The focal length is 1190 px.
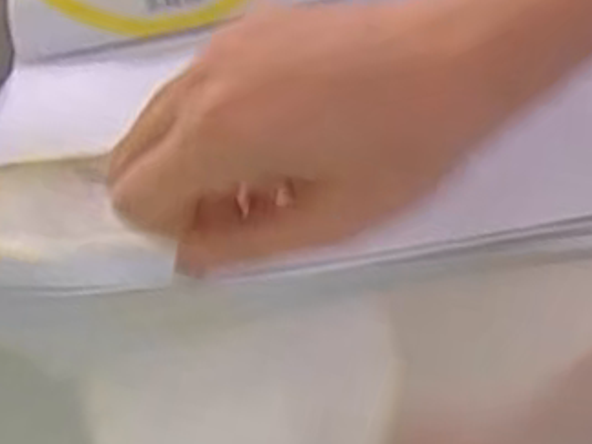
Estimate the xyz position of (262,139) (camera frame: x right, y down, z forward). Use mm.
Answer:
(-10, -24, 346)

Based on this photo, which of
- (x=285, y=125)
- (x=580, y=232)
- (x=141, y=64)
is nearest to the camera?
(x=285, y=125)

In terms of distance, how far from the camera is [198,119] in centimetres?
34.7

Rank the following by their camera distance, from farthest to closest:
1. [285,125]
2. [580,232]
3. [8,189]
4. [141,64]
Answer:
[141,64], [580,232], [8,189], [285,125]

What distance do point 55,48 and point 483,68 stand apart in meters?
0.324

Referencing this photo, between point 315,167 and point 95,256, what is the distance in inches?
5.08

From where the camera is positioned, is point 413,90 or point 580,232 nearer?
point 413,90

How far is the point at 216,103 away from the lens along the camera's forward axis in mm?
345

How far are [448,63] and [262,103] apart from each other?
0.189ft

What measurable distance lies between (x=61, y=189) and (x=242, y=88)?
14.4 centimetres

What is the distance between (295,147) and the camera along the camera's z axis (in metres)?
0.346

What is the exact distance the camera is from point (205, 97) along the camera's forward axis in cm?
35.1

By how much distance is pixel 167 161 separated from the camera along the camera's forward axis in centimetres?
36.5

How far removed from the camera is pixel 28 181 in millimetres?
463

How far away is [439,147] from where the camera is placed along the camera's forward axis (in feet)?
1.179

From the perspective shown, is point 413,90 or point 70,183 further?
point 70,183

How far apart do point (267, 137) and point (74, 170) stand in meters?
0.150

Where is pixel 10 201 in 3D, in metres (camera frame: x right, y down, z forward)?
(-0.105, -0.008, 0.454)

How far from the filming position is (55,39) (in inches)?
24.53

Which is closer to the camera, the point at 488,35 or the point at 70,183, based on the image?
the point at 488,35

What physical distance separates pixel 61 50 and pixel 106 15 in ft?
0.096

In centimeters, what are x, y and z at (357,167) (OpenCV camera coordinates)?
(1.8, -1.6, 35.1)

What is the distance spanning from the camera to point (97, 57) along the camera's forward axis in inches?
24.38
